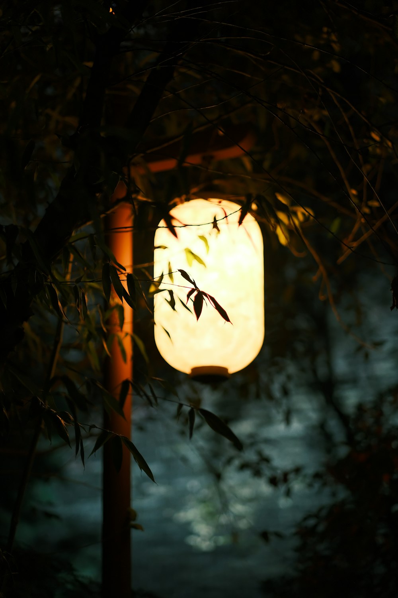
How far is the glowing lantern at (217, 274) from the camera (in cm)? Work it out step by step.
Edge pixels: (209, 199), (209, 376)
Physical span ≈ 36.0 cm
Apparent span = 376 − 199 = 177 px
Focal length ≈ 2250 px
Depth = focal length × physical span / apparent span = 2250 × 36.0 / 177 = 457.6 cm
